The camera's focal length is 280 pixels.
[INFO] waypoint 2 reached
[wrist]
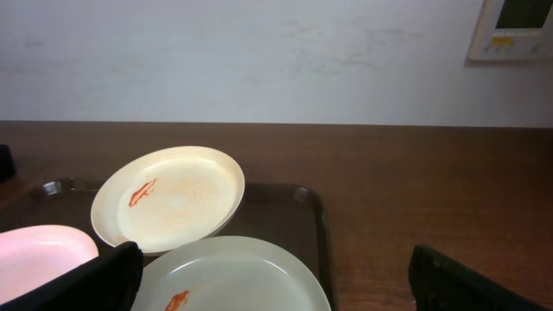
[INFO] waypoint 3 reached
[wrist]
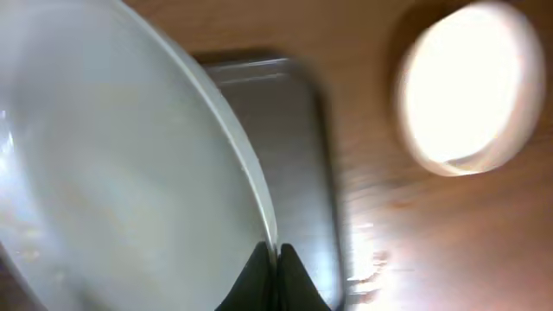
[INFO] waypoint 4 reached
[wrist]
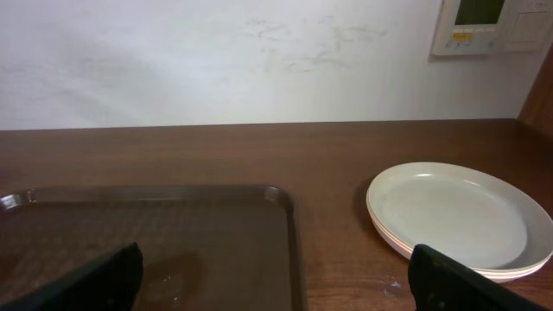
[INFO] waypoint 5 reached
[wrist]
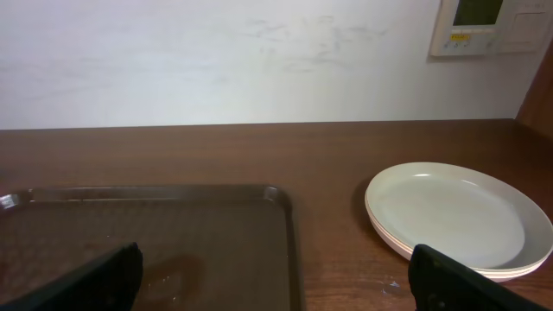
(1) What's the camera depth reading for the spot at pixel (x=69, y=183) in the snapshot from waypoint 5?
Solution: 43.1 centimetres
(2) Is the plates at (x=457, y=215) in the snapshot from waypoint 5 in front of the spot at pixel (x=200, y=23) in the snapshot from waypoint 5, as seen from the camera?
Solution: yep
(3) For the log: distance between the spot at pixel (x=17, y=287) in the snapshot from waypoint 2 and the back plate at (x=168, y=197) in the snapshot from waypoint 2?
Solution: 16.5 centimetres
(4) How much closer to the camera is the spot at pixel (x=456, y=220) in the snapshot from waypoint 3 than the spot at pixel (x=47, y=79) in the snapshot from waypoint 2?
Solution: 24.4 centimetres
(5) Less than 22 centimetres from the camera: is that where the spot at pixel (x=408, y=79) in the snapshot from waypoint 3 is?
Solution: nope
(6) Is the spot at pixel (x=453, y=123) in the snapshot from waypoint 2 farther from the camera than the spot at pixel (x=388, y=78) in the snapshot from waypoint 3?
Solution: yep
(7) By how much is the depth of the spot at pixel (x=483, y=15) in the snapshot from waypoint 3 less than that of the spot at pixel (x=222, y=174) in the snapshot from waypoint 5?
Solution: 12.7 centimetres
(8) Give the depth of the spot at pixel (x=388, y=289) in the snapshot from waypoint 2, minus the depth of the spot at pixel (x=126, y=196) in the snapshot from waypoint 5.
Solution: -12.5 centimetres
